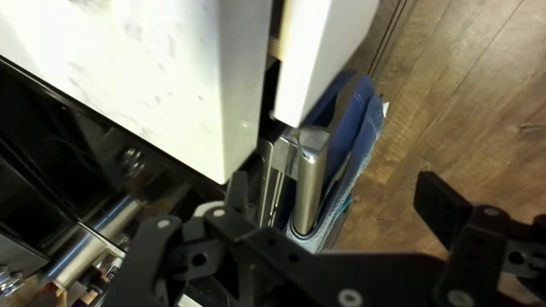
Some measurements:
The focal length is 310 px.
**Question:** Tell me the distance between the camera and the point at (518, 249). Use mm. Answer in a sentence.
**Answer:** The camera is 113 mm from the point at (518, 249).

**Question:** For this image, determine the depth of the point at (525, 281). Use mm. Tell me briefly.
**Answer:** Depth: 116 mm.

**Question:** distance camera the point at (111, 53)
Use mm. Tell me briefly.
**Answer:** Somewhere near 160 mm.

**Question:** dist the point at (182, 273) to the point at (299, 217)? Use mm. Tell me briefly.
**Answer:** Roughly 226 mm.

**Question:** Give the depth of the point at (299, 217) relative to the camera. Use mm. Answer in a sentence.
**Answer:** The point at (299, 217) sits about 329 mm away.

